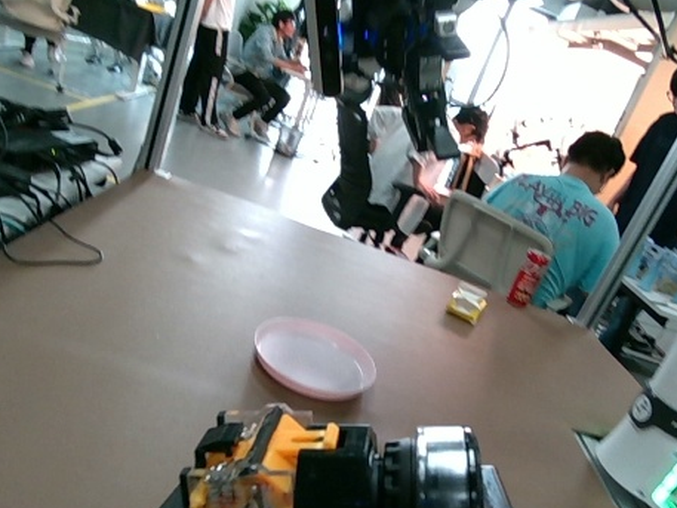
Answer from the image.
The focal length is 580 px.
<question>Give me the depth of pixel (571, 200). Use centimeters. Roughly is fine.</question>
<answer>It's about 192 centimeters away.</answer>
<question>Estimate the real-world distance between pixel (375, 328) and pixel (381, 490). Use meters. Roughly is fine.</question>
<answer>I'd say 0.94 meters.</answer>
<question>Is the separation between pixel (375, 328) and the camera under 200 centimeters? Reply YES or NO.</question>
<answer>YES.</answer>
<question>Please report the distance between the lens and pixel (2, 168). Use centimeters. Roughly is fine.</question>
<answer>105 centimeters.</answer>
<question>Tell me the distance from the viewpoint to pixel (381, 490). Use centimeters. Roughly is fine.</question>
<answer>Around 13 centimeters.</answer>
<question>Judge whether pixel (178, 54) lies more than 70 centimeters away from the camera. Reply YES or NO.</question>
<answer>YES.</answer>
